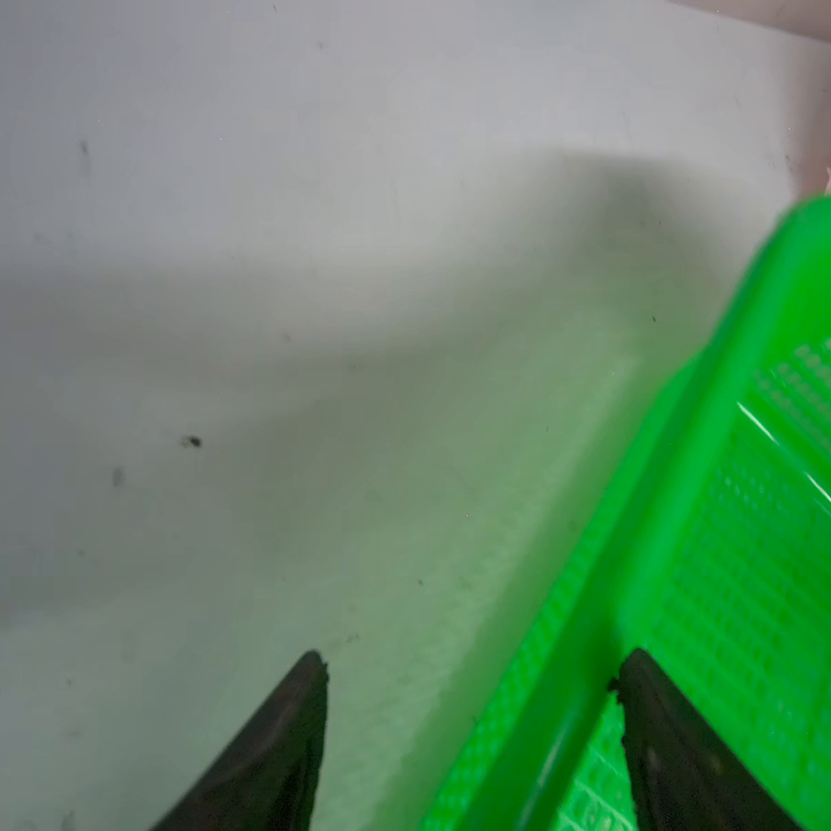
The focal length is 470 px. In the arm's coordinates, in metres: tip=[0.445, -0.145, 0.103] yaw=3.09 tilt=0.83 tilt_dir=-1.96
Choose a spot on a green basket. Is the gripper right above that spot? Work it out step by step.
Green basket: at (819, 289)
Where the gripper would land: (385, 623)
Error right in the image ≈ 0.153 m
Error up in the image ≈ 0.117 m
Image right, in the arm's axes = (cos(yaw), sin(yaw)) = (cos(3.09), sin(3.09)) = (-0.999, 0.052)
Image up, in the arm's axes = (-sin(yaw), cos(yaw)) = (-0.052, -0.999)
Move = error right × image right + error up × image up = 0.153 × (-0.999, 0.052) + 0.117 × (-0.052, -0.999) = (-0.159, -0.109) m
Target = tip + move = (0.445, -0.145) + (-0.159, -0.109) = (0.286, -0.254) m
Length of the move = √((-0.159)² + (-0.109)²) = 0.193 m
Lined up (within 0.02 m)? 0.193 ≥ 0.02, so no
